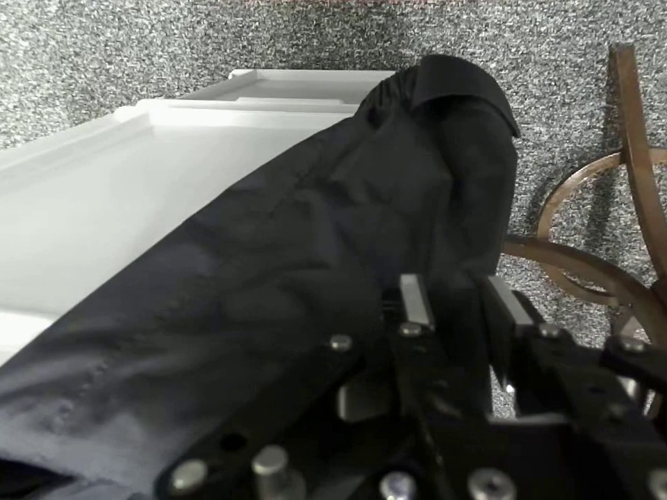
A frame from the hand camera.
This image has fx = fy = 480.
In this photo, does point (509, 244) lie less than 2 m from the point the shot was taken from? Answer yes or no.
Yes.
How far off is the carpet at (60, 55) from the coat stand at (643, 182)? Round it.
1.00 m.
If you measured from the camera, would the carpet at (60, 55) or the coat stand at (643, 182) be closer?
The coat stand.
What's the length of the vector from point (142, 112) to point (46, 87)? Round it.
0.54 m.
